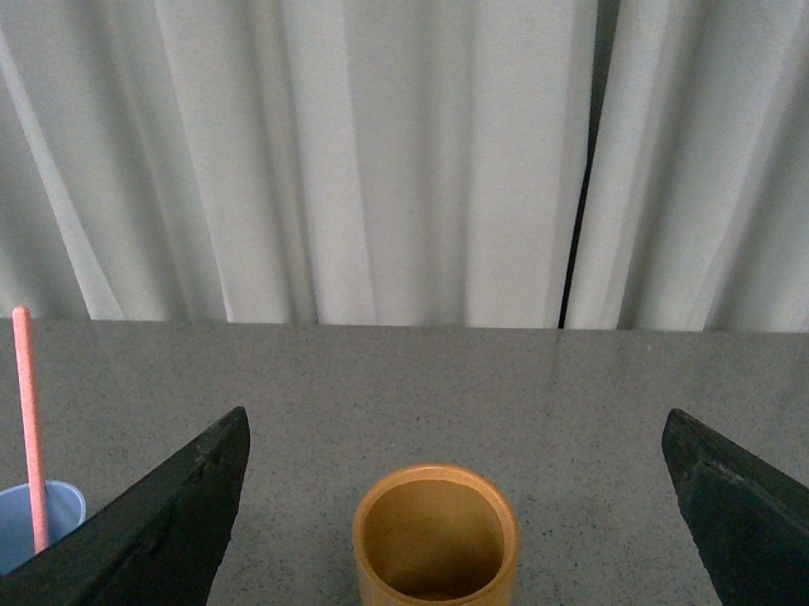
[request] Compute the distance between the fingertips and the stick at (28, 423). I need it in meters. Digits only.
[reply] 0.301
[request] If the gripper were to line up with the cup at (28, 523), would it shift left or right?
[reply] left
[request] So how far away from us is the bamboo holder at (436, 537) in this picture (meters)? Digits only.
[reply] 0.301
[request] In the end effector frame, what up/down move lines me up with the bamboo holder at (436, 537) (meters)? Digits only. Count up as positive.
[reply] -0.200
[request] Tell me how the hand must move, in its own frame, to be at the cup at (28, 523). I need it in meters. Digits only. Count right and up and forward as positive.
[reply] (-0.242, -0.201, 0.125)
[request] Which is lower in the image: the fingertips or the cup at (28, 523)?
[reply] the cup at (28, 523)
